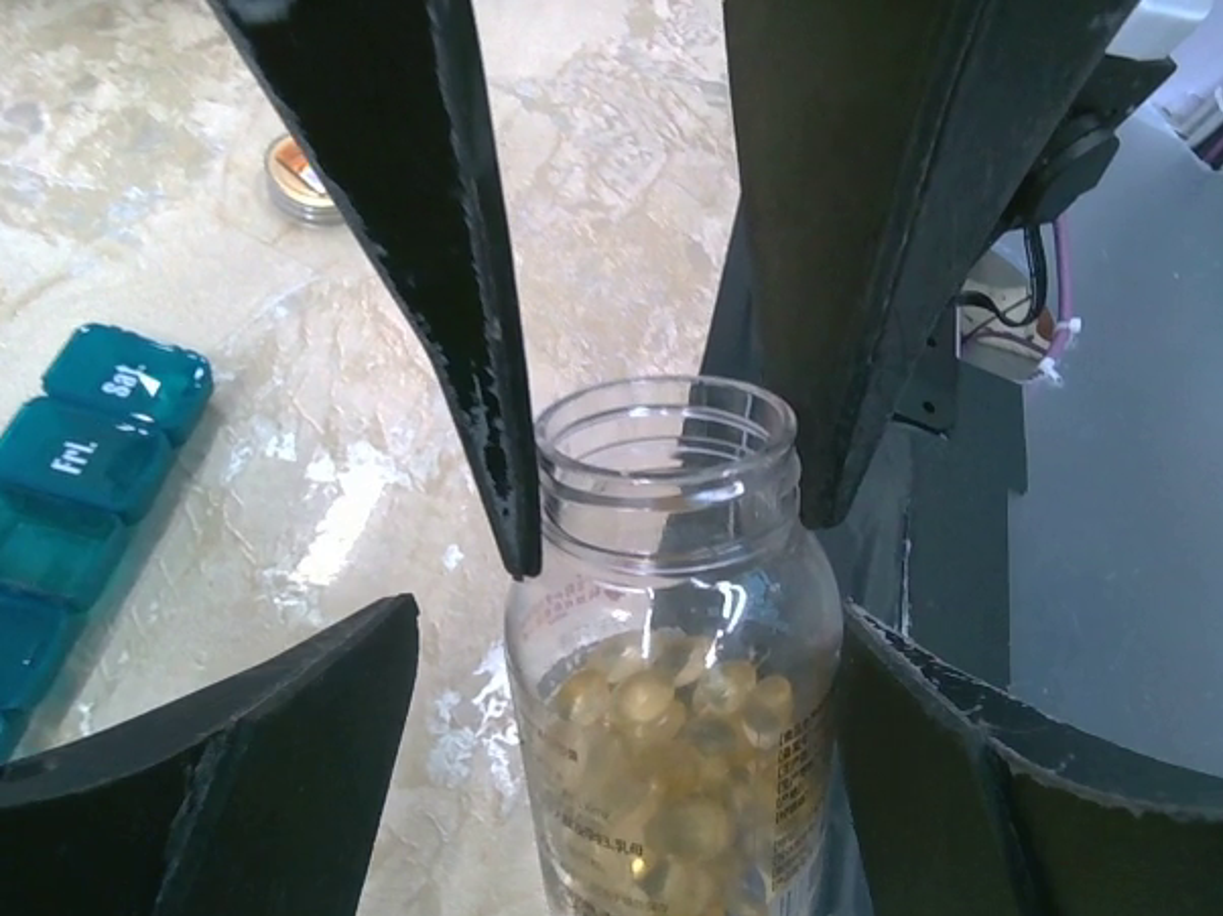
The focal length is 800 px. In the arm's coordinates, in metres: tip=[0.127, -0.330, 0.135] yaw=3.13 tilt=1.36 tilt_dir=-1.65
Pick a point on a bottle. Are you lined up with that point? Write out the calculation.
Bottle: at (675, 630)
Where the gripper would land if lowered vertically: (619, 624)
Offset right in the image ~ -0.004 m
Offset up in the image ~ -0.017 m
Image right, in the arm's axes = (cos(yaw), sin(yaw)) = (cos(3.13), sin(3.13)) = (-1.000, 0.012)
Image up, in the arm's axes = (-sin(yaw), cos(yaw)) = (-0.012, -1.000)
Move = offset right * image right + offset up * image up = -0.004 * (-1.000, 0.012) + (-0.017) * (-0.012, -1.000) = (0.004, 0.017) m
Target = tip + move = (0.127, -0.330) + (0.004, 0.017) = (0.131, -0.313) m
Length of the move = sqrt(0.004**2 + 0.017**2) = 0.017 m
Lined up (within 0.02 m)? 0.017 < 0.02, so yes
